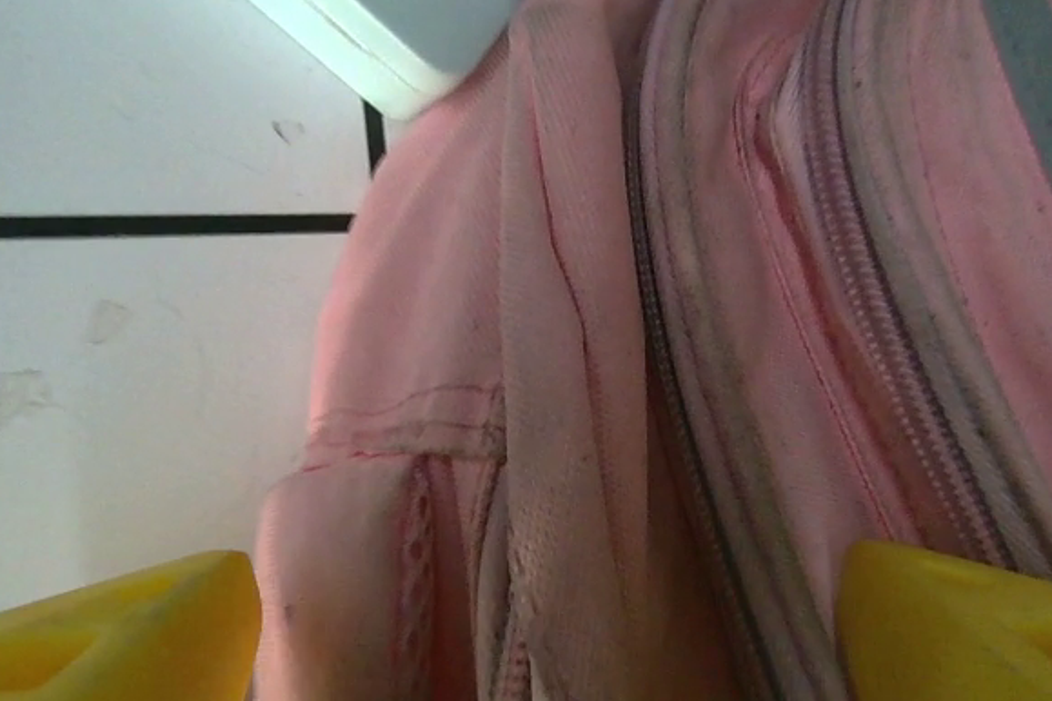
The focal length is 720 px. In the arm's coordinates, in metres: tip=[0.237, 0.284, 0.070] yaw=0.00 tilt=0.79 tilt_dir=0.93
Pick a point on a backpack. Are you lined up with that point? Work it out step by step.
Backpack: pixel (720, 295)
Where the gripper would land if lowered straight down: (544, 584)
Offset right in the image: about 0.025 m
Offset up in the image: about 0.038 m
Image right, in the arm's axes = (cos(yaw), sin(yaw)) = (cos(0.00), sin(0.00)) = (1.000, 0.000)
Image up, in the arm's axes = (-sin(yaw), cos(yaw)) = (0.000, 1.000)
Move = offset right * image right + offset up * image up = 0.025 * (1.000, 0.000) + 0.038 * (0.000, 1.000) = (0.025, 0.038) m
Goal = tip + move = (0.237, 0.284) + (0.025, 0.038) = (0.262, 0.322) m
Distance to move = sqrt(0.025^2 + 0.038^2) = 0.045 m
Lined up (within 0.02 m)? 0.045 >= 0.02, so no
